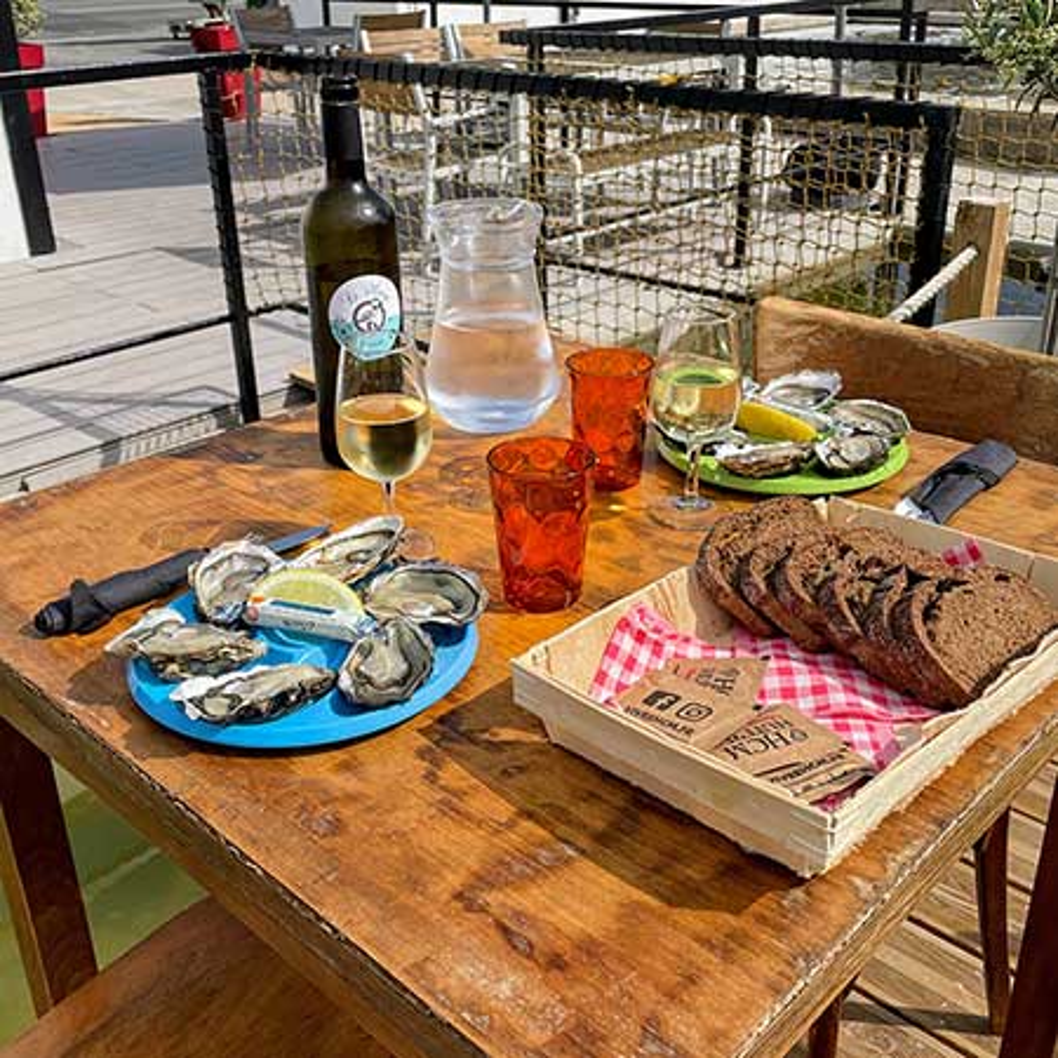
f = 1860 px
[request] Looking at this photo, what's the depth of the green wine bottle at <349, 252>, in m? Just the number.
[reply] 1.44
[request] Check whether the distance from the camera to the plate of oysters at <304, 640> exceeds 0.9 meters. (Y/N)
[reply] Y
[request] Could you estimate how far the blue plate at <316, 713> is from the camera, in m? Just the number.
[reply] 1.14
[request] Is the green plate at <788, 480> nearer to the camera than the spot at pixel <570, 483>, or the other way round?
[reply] spot at pixel <570, 483>
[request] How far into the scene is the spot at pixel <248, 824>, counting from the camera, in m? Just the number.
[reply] 1.07
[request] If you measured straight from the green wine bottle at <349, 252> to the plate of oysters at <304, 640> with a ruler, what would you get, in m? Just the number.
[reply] 0.37
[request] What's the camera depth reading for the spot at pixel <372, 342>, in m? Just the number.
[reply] 1.39
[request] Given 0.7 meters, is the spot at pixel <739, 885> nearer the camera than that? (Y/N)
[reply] N
